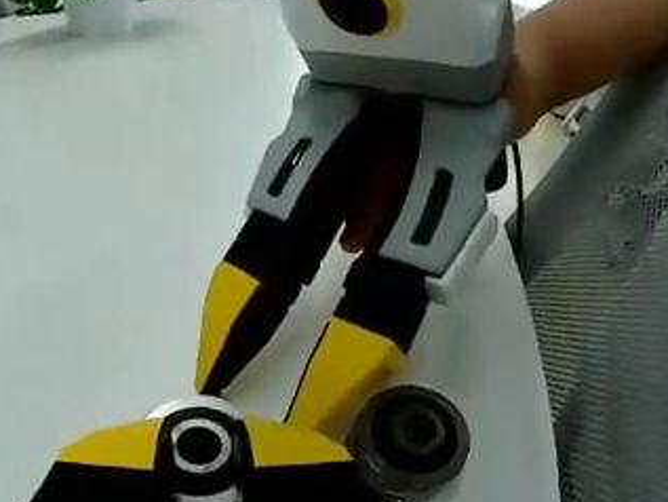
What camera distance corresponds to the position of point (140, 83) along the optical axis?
442 mm

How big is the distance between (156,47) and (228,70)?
18.9cm

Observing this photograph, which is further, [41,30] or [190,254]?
[41,30]

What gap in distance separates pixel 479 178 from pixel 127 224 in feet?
0.61

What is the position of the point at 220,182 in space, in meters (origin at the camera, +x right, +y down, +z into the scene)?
(-0.074, -0.045, 0.283)

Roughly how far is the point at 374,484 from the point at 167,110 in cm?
36.1

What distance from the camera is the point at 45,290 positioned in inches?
6.96

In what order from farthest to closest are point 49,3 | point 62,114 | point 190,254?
point 49,3 > point 62,114 > point 190,254

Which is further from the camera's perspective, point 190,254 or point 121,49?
point 121,49

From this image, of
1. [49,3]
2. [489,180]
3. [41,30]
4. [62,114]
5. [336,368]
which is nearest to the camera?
[336,368]

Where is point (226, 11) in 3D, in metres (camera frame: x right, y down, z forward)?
(-0.252, -0.620, 1.014)

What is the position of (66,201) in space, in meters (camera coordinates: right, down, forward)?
(-0.163, -0.029, 0.237)

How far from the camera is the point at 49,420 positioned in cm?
12.8

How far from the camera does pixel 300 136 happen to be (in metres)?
0.17

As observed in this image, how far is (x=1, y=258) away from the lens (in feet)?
0.61

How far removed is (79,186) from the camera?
0.25 metres

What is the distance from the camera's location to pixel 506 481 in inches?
5.78

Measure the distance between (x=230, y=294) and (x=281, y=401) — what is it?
1.83 inches

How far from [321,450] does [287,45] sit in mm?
708

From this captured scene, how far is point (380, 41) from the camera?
130 mm

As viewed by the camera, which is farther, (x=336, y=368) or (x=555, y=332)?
(x=555, y=332)

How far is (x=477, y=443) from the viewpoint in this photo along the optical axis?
160 millimetres
